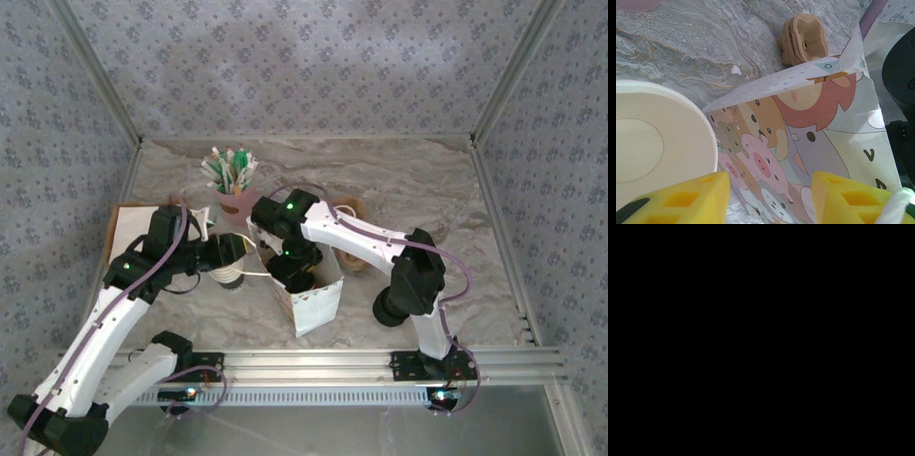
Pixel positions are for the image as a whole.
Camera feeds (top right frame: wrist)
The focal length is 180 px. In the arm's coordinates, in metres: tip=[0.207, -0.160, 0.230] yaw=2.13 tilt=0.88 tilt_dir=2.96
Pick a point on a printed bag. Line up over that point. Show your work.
Printed bag: pixel (803, 140)
Going straight down, the gripper lands at: (673, 155)
Offset right in the image ≈ 0.037 m
Offset up in the image ≈ 0.021 m
Image right, in the arm's axes = (cos(yaw), sin(yaw)) = (cos(2.13), sin(2.13)) = (-0.531, 0.848)
Image up, in the arm's axes = (-sin(yaw), cos(yaw)) = (-0.848, -0.531)
Move = offset right · image right + offset up · image up = 0.037 · (-0.531, 0.848) + 0.021 · (-0.848, -0.531) = (-0.037, 0.020) m
New position = tip + move = (0.207, -0.160) + (-0.037, 0.020) = (0.170, -0.140) m
Distance to move = √((-0.037)² + 0.020²) = 0.042 m
Lined up to begin with (within 0.02 m)? 0.042 ≥ 0.02, so no
